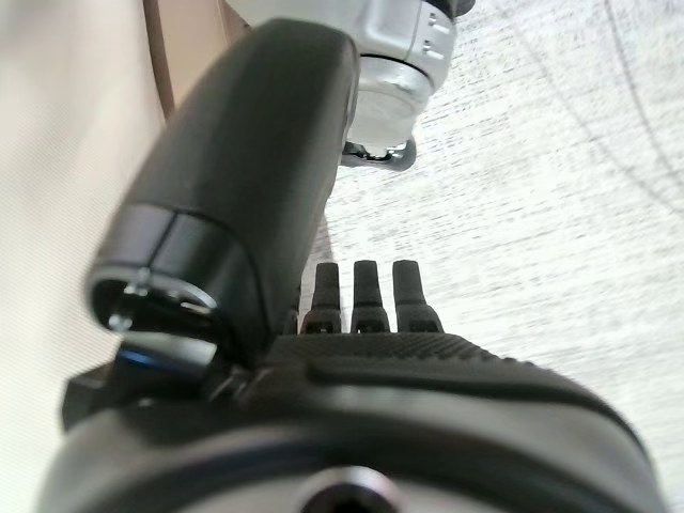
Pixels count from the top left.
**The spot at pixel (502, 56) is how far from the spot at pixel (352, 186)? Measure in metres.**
0.323 metres

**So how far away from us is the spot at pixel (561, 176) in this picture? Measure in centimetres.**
54.9 centimetres

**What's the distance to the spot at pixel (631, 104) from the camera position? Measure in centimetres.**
51.0 centimetres

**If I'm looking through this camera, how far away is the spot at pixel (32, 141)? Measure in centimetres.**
27.4 centimetres

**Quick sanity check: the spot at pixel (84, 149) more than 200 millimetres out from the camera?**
Yes

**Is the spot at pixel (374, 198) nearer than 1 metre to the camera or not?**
Yes

